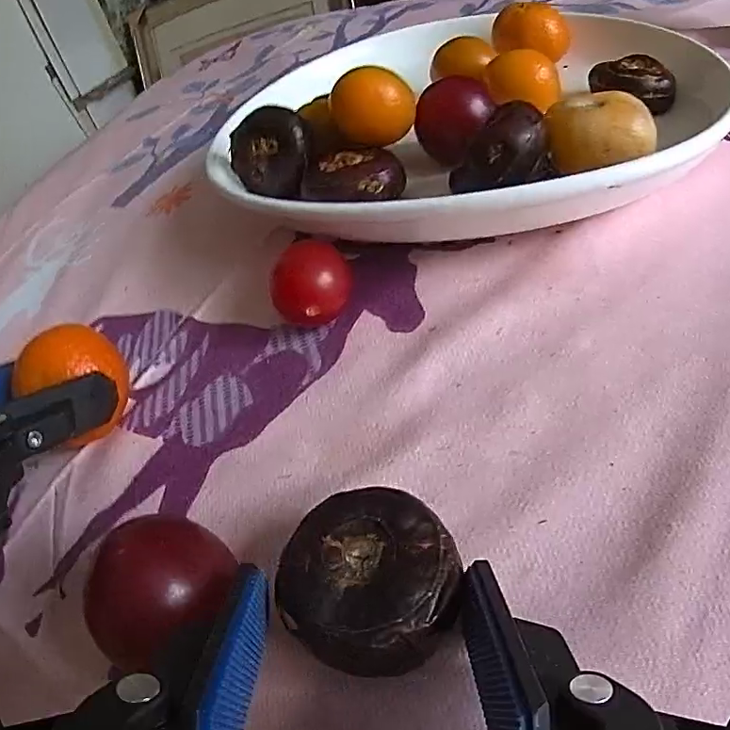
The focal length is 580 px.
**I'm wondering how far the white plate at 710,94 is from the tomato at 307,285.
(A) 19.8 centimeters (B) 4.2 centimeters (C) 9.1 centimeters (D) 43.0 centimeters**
A

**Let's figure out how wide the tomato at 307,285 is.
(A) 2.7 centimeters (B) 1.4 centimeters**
A

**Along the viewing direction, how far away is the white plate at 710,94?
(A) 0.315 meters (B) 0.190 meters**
B

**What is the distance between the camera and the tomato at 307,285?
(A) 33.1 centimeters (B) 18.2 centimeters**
B

